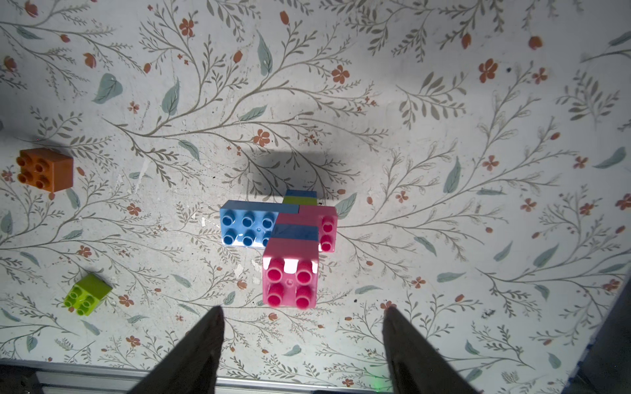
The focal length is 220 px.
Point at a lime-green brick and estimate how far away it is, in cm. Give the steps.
Location: (86, 295)
Opposite edges: (74, 285), (98, 305)
Apparent size = √((98 − 74)² + (305 − 285)²) = 31 px
Actual size ≈ 3.4 cm
Distance = focal length × actual size ÷ apparent size = 220 × 3.4 ÷ 31 = 24.1 cm
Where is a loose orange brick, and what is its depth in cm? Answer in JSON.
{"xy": [46, 169], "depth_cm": 21.1}
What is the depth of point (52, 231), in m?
0.25
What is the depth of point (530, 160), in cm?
21.5
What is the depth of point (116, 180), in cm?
23.4
